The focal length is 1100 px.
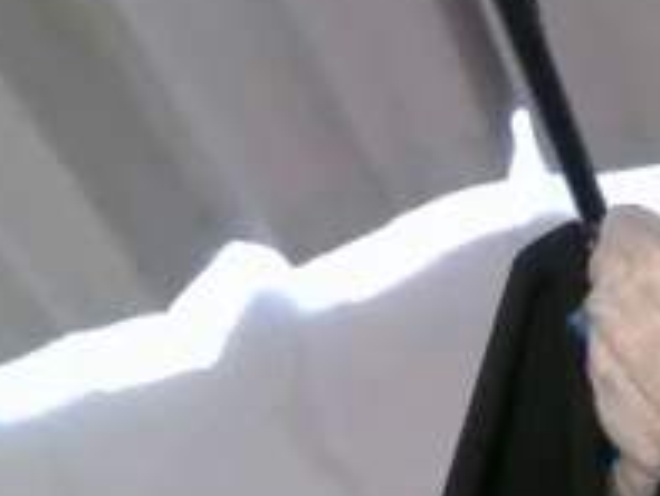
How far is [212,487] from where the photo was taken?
117.9cm

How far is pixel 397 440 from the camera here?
3.725ft

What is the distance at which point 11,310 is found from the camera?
4.579 ft

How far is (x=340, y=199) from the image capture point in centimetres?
132.1

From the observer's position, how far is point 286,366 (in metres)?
1.26

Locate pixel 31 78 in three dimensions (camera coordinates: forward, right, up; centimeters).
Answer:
(118.9, -29.7, 17.1)

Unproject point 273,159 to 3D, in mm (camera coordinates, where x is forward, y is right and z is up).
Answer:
(1273, -59, 99)

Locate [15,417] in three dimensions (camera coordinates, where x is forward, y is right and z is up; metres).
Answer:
(1.351, -0.361, -0.201)

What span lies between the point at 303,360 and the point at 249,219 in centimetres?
19.9

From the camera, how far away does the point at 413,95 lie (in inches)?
48.05

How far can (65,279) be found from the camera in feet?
4.45

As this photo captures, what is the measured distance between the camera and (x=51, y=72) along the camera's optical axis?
1.19 m

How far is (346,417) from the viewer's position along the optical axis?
118.0 centimetres

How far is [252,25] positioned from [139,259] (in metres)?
0.34
